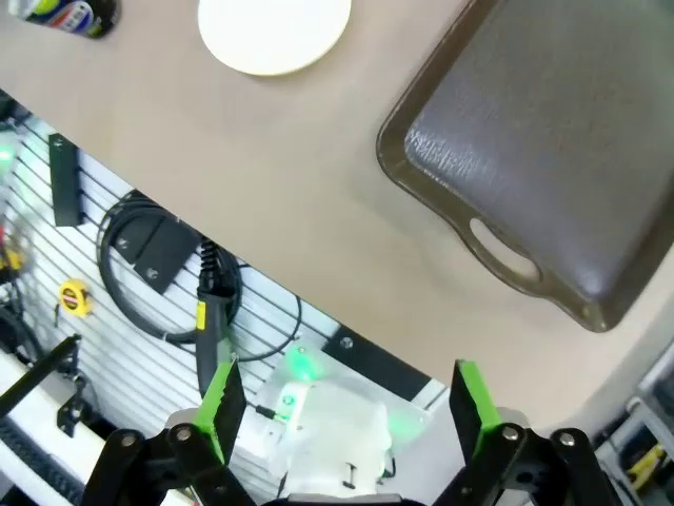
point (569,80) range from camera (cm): 26
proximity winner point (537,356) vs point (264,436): point (537,356)
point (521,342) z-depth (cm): 34
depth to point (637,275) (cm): 29
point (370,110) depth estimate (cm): 29
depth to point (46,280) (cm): 53
